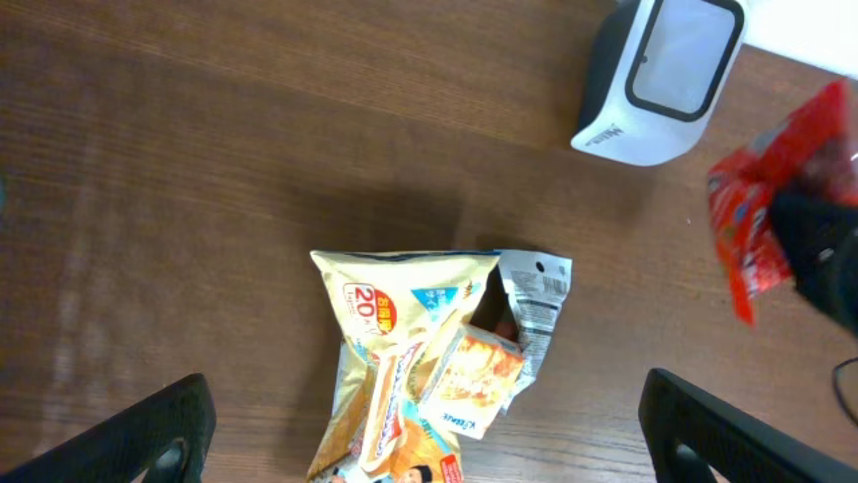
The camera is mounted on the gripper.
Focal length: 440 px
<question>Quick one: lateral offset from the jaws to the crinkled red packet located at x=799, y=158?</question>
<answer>right: 25.4 cm</answer>
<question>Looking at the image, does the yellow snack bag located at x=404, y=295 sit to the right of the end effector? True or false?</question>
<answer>false</answer>
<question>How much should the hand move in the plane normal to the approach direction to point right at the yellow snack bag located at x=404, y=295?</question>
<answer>left: 1.7 cm, then down: 8.4 cm</answer>
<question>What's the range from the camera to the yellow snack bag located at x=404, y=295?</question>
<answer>about 28.5 cm</answer>
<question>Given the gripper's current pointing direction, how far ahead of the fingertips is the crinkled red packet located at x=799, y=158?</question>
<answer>about 22.2 cm</answer>
